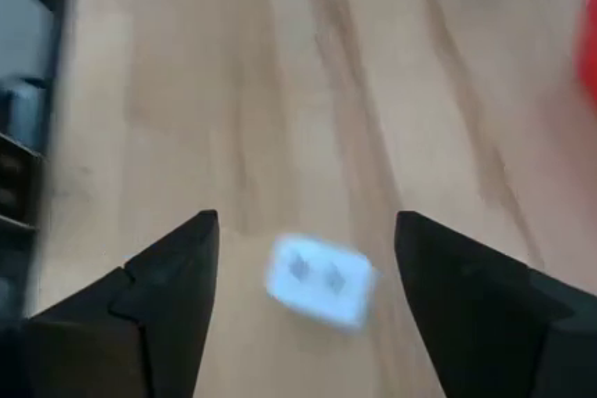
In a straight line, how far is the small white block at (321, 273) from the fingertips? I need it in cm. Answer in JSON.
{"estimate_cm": 4.8}

